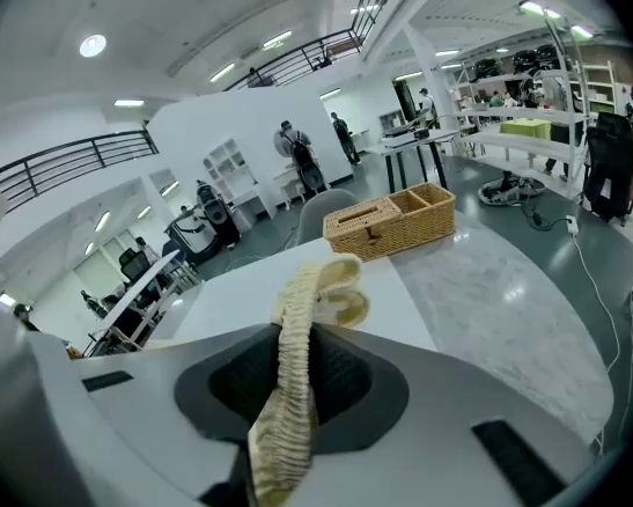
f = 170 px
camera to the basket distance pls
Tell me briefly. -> Along the camera's viewing axis, the basket is 0.36 meters out.
